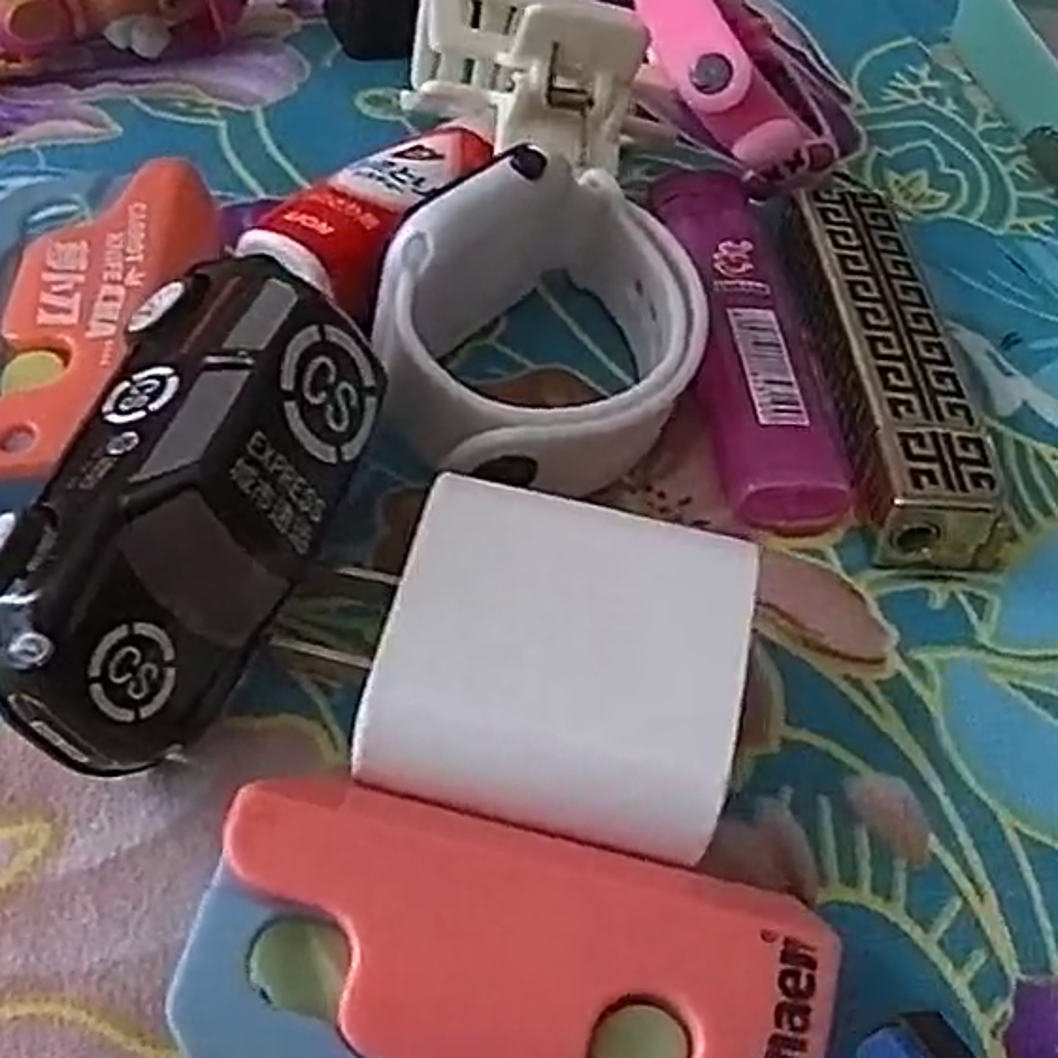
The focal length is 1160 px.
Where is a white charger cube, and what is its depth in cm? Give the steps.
Location: (568, 649)
Opposite edges: (386, 625), (738, 708)
Size in the image = sqrt((738 - 386)**2 + (708 - 625)**2) = 362 px
True size ~ 4.1 cm
Depth = focal length * true size / size in the image = 1160 * 4.1 / 362 = 13.1 cm
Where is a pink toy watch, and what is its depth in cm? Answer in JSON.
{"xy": [715, 53], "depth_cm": 18.3}
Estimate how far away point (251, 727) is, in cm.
15.2
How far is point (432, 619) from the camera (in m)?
0.133
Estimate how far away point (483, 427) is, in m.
0.156
